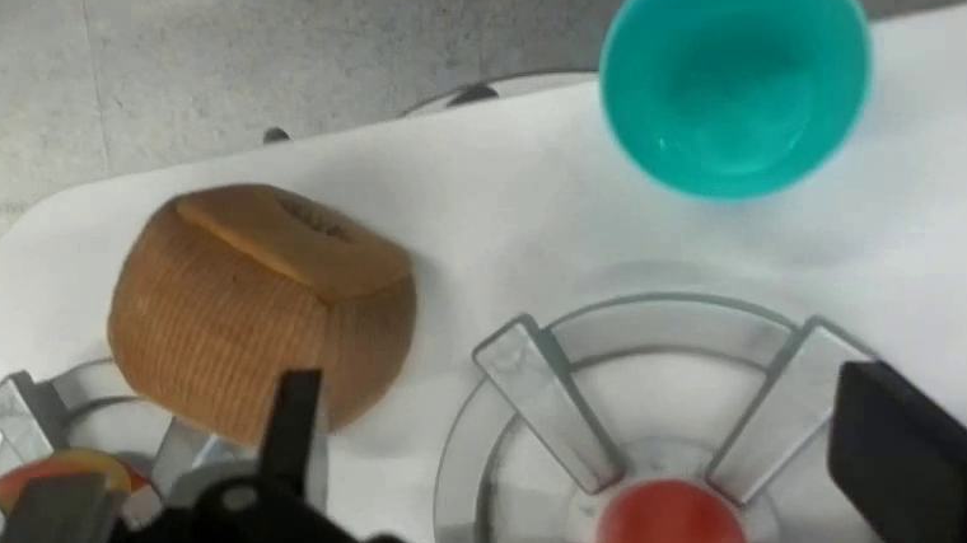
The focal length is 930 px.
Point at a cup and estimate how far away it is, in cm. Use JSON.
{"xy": [734, 68], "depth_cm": 20.3}
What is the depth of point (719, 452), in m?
0.233
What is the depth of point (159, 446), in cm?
29.2
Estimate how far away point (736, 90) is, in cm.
20.6
